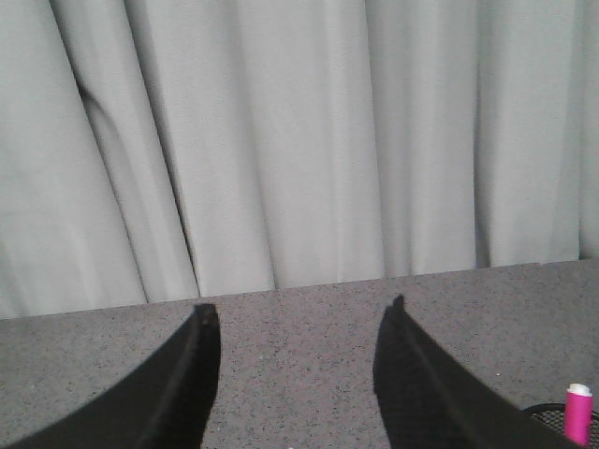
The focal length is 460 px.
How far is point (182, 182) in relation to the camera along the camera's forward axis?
0.578 m

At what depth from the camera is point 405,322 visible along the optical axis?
0.102 m

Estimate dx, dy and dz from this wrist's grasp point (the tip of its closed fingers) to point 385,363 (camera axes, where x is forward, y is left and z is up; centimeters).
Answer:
(-1.1, -2.0, -0.3)

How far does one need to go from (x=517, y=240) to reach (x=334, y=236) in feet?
0.864

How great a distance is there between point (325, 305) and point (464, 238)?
0.224 metres

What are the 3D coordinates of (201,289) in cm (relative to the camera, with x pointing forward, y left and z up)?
(64.6, 13.8, -11.7)

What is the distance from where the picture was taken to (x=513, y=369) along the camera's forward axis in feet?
1.613

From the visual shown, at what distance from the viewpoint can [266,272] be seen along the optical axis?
652mm

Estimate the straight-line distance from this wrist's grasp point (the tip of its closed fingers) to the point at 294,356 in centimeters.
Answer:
43.5

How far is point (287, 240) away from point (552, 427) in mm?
406

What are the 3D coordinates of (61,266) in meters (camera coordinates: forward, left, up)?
(0.625, 0.321, -0.081)

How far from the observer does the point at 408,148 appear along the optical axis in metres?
0.612

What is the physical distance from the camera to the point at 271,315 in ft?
1.968

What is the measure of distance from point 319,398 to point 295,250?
24.1 centimetres

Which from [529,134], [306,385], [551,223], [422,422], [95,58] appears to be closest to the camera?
[422,422]

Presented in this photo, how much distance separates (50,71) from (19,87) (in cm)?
4.3

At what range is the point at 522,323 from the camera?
0.557 m

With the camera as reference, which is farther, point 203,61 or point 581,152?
point 581,152

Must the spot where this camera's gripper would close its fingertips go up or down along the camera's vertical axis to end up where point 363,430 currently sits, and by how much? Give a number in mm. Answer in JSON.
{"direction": "down", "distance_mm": 177}

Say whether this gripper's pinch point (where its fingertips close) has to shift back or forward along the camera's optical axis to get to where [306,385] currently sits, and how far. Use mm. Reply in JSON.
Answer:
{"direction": "forward", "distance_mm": 371}

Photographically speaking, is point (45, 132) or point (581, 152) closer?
point (45, 132)

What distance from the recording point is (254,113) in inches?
23.53

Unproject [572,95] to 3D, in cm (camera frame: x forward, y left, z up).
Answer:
(57.3, -33.5, 13.5)

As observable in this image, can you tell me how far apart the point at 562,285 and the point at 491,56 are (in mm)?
316

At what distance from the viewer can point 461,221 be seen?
0.649 meters

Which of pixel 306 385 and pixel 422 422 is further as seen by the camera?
pixel 306 385

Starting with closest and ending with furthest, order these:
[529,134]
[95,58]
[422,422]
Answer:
[422,422]
[95,58]
[529,134]
